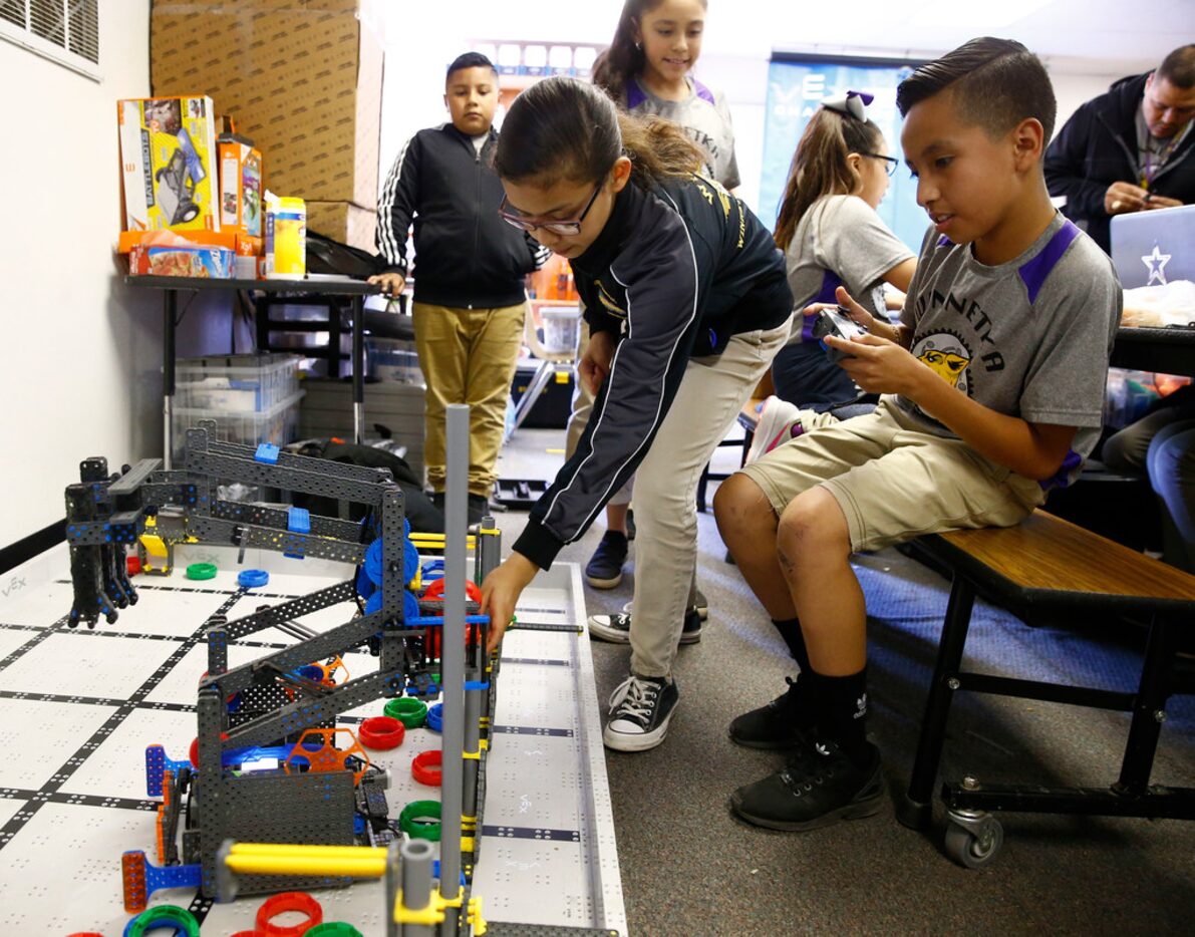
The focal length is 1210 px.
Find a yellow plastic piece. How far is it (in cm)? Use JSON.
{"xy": [308, 866], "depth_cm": 111.6}
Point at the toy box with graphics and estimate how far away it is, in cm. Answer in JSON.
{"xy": [169, 164], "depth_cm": 272.0}
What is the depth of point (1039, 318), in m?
1.637
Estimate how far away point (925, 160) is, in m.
1.642
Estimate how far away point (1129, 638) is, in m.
2.403
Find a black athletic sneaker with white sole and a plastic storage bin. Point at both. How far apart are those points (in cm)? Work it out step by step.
Black athletic sneaker with white sole: pixel (814, 791), depth ≈ 171.5 cm
Plastic storage bin: pixel (240, 424), depth ≈ 282.9 cm
Offset in the image plane ≈ 127.1 cm
Depth offset = 282.9 − 171.5 = 111.4 cm
Distance = √(offset in the image plane² + depth offset²) = √(127.1² + 111.4²) = 169.0 cm
